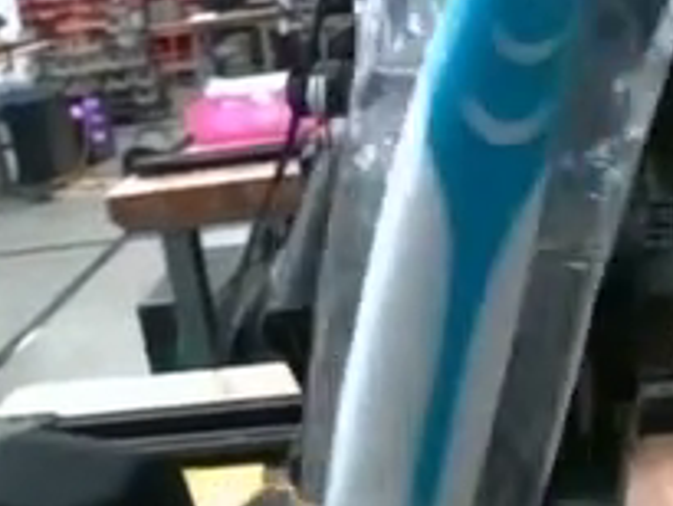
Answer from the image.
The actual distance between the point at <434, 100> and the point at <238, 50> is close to 585.6 centimetres.
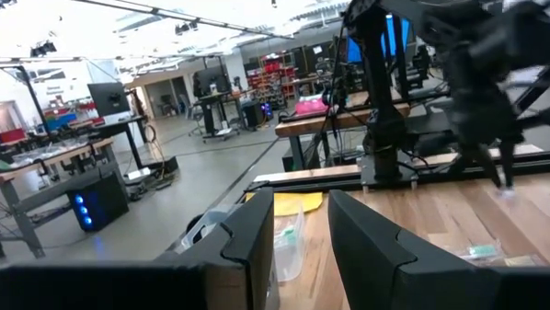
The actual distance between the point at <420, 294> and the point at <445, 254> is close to 1.6 centimetres.
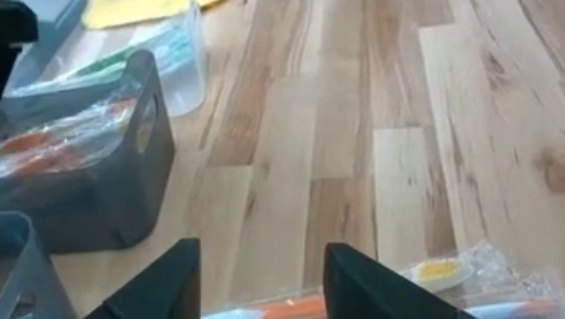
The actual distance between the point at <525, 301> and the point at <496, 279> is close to 1.8 centimetres.
